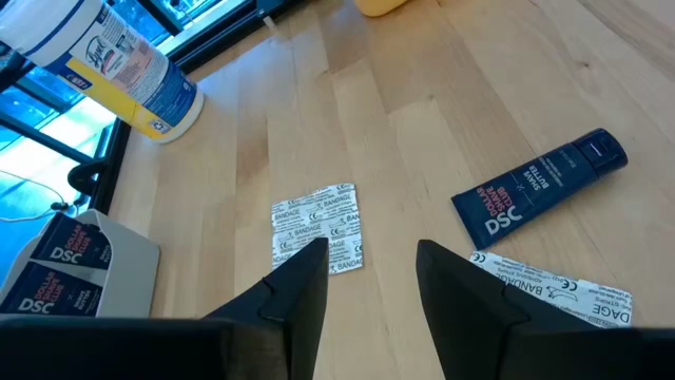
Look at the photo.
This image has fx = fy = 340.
The gripper's remaining advance to be level with the dark blue tube located at (500, 205) is 12.1 centimeters.
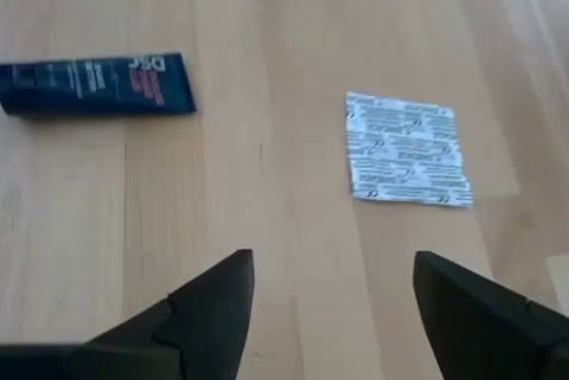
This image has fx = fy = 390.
The gripper's remaining advance to be level with the white printed bandage packet strip is 17.8 centimeters.
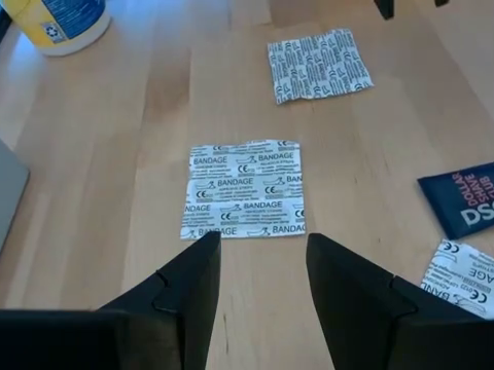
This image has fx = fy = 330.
The gripper's remaining advance to be level with the silvery bandage packet located at (317, 66) is 23.5 centimeters.
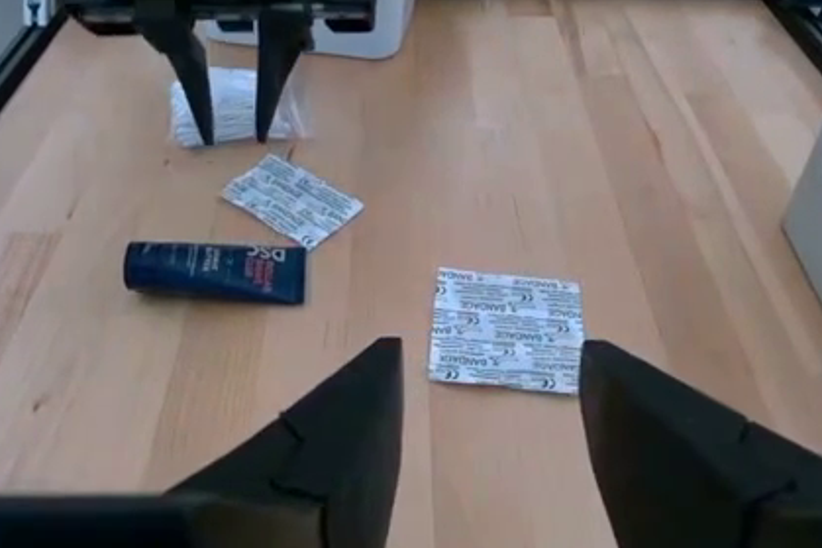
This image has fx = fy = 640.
The gripper's remaining advance to be level with the small dark blue tube located at (252, 274) is 25.9 centimeters.
